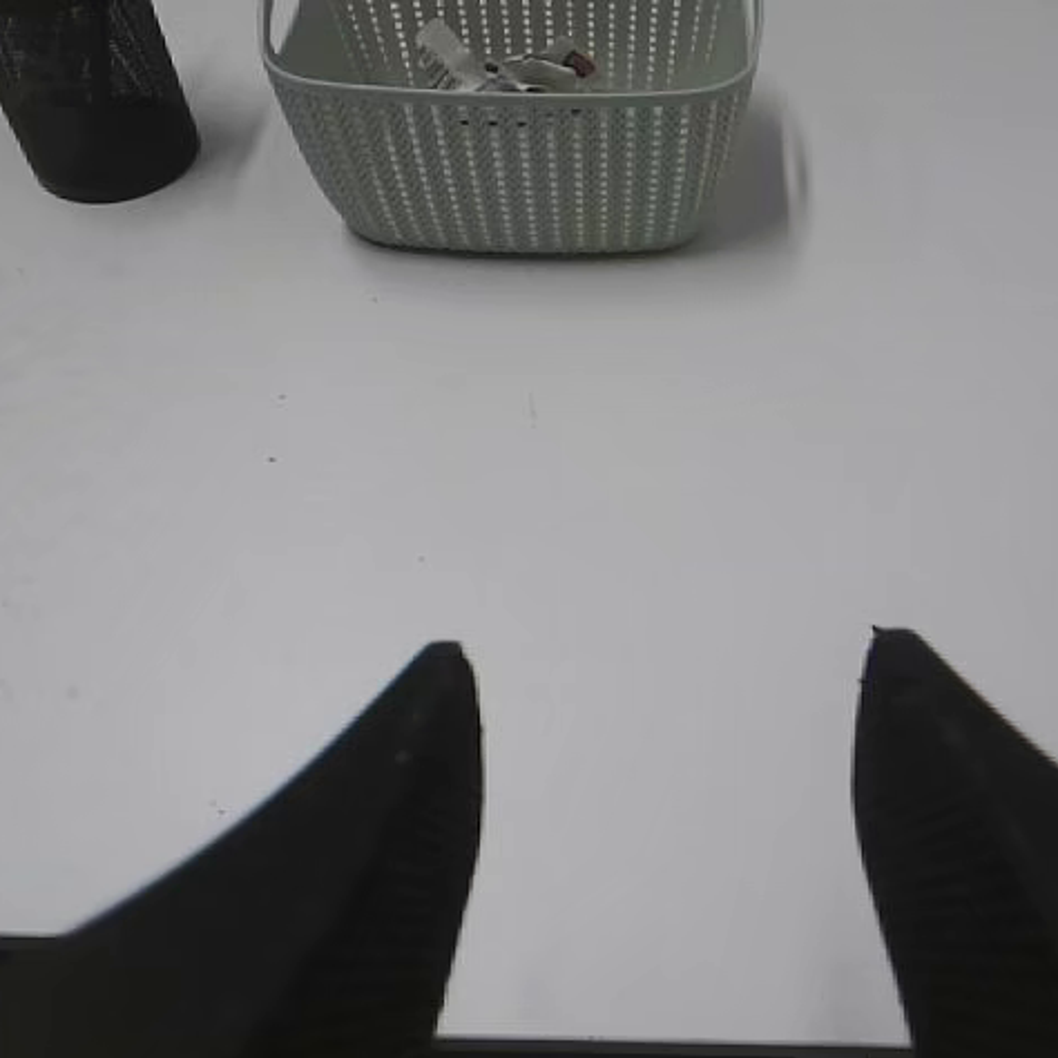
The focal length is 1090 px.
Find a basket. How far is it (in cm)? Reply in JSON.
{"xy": [525, 168], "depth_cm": 45.3}
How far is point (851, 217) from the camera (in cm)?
52.6
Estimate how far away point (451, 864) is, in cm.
10.6
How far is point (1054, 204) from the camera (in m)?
0.533
